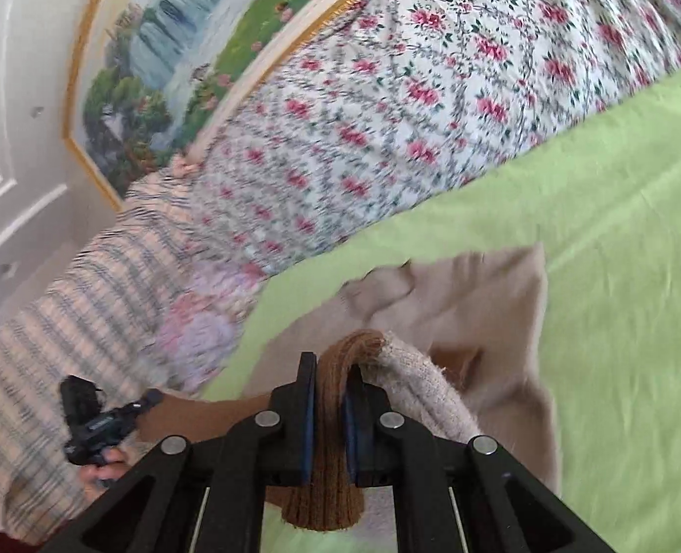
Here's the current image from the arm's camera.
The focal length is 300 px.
Is it more than 6 cm from the camera to the brown hem at x=334, y=402? Reply YES or NO. YES
Give me the direct distance from the brown hem at x=334, y=402 to the sweater at x=492, y=293. That's roughly 26.4 cm.
What's the depth of the spot at x=523, y=318 in this frame? It's about 23.9 cm away.
Judging from the image, how far is the spot at x=67, y=223 from the spot at x=444, y=35? Roughly 306.6 cm.
How far is the spot at x=532, y=248 from the spot at x=523, y=318? Straight line: 9.6 cm.
